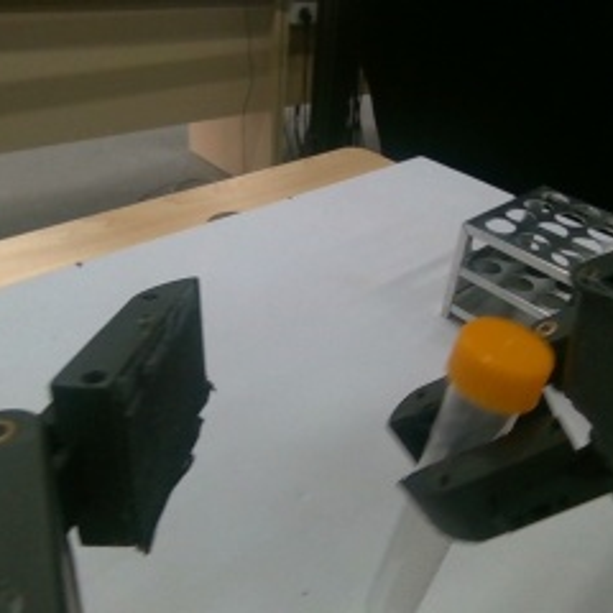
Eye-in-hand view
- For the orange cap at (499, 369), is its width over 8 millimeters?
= Yes
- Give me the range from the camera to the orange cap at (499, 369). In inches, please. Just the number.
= 4.4
